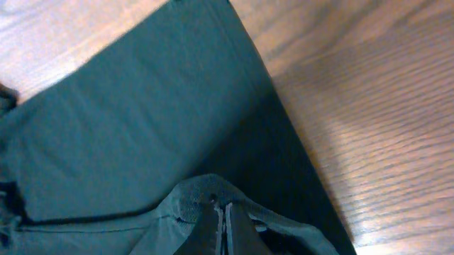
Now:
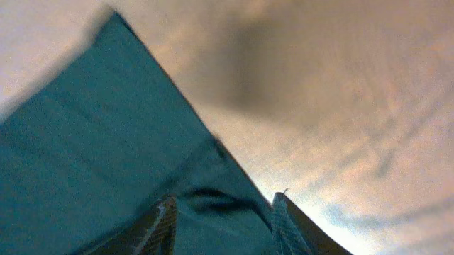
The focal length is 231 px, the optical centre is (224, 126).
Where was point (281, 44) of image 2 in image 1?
[405, 74]
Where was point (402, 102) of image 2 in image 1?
out of view
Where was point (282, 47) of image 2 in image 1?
[406, 78]
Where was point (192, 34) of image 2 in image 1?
[289, 40]
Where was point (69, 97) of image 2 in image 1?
[142, 84]
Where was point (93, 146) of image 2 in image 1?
[157, 141]
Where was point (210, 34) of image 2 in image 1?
[311, 44]
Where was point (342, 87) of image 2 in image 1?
out of view
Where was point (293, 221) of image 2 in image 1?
on the gripper
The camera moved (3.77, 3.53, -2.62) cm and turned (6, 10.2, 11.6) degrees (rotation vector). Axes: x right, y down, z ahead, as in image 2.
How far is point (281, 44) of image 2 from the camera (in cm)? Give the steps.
Match in image 1: (405, 74)
Lens distortion: small
With the camera's turn undone = (405, 74) rotated by (-6, -10.2, -11.6) degrees = (334, 76)
Disparity in x = 334 - 281 = 53 px
Pixels from centre = 334 - 224 = 110 px
Depth = (focal length * move right - pixels from centre * move ahead) / disparity = (231 * 3.77 - 110 * (-2.62)) / 53 = (870.87 - (-288.2)) / 53 = 1159.07 / 53 = 21.9 cm
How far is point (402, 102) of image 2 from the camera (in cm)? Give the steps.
Match in image 1: out of view, so can't triangulate
Estimated depth ≈ 19.3 cm
